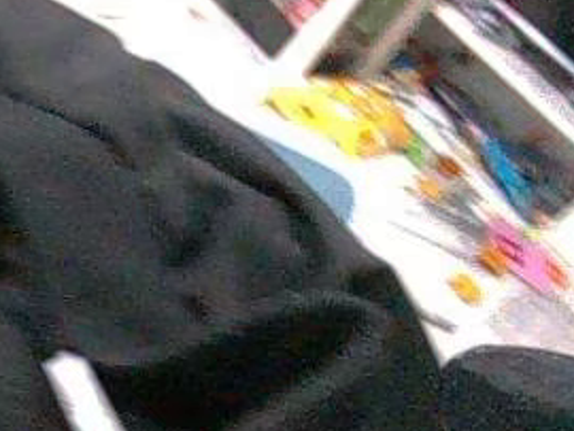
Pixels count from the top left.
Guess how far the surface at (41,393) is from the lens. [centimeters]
20.5 centimeters
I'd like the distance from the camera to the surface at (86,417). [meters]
0.201 meters
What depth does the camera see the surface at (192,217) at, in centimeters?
25.2 centimeters
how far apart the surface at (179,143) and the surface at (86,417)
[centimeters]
9.9 centimeters
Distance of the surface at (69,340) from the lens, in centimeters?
21.0 centimeters
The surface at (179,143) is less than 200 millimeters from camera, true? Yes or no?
no
